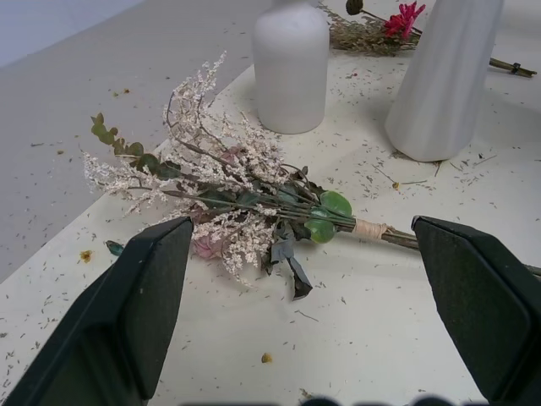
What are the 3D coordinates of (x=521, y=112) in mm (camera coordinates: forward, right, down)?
(364, 278, -104)

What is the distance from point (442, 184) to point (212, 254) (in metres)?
0.209

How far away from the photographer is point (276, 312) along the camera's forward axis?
0.739 feet

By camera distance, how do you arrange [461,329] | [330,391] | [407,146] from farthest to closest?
[407,146] → [330,391] → [461,329]

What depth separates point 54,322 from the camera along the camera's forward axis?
9.14 inches

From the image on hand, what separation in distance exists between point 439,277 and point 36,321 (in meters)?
0.265

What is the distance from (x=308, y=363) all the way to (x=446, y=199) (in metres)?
0.182

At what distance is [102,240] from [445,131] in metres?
0.309

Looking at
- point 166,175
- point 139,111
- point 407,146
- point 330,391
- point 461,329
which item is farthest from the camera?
point 139,111

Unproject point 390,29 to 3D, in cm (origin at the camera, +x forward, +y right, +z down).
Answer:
(44.7, 16.3, -24.0)

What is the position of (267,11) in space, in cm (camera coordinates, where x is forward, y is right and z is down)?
(29.7, -0.3, -17.5)

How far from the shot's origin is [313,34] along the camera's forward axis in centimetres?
29.5

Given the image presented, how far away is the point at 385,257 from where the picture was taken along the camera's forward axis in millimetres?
249

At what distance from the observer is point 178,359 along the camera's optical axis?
0.209 m

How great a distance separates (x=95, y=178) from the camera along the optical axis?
8.69 inches

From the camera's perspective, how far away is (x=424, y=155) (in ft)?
1.009

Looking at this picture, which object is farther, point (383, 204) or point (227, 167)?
point (383, 204)

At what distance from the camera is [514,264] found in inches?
2.70

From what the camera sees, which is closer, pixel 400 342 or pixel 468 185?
pixel 400 342

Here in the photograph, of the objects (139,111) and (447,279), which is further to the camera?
(139,111)

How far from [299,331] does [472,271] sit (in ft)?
0.519

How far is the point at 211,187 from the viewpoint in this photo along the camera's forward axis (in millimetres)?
224

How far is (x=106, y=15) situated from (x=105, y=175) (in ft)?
2.067
